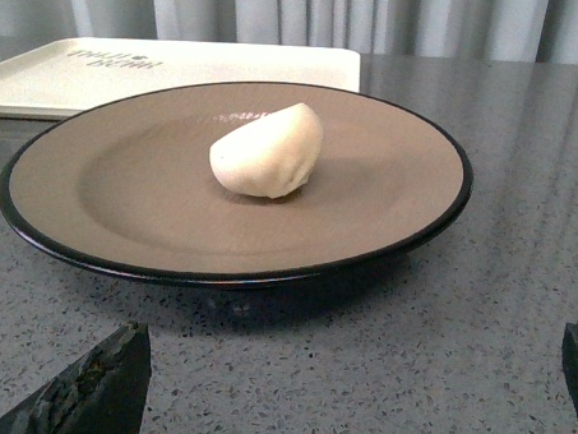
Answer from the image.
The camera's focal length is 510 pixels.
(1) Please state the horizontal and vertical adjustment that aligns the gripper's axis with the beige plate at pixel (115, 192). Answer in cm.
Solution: left by 10.6 cm and down by 4.7 cm
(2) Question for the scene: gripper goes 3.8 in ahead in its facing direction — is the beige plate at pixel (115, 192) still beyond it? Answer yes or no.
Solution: yes
